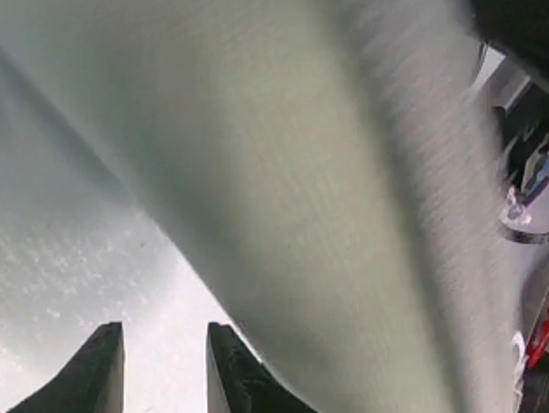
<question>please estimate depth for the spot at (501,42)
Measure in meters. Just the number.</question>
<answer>0.137</answer>
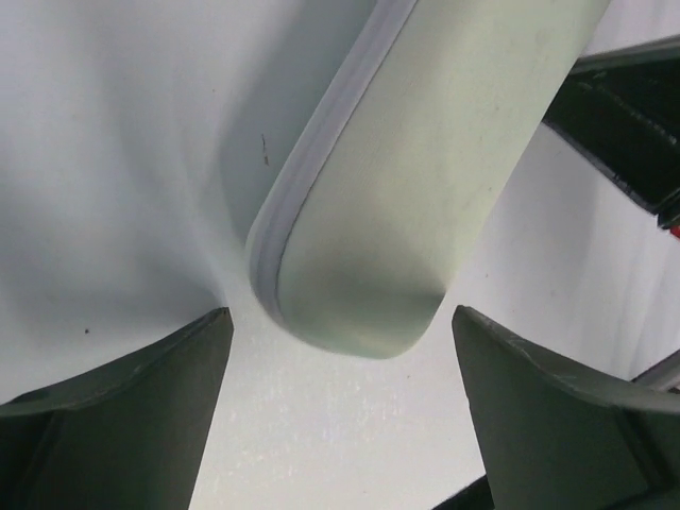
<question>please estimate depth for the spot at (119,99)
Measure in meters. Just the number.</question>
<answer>0.117</answer>
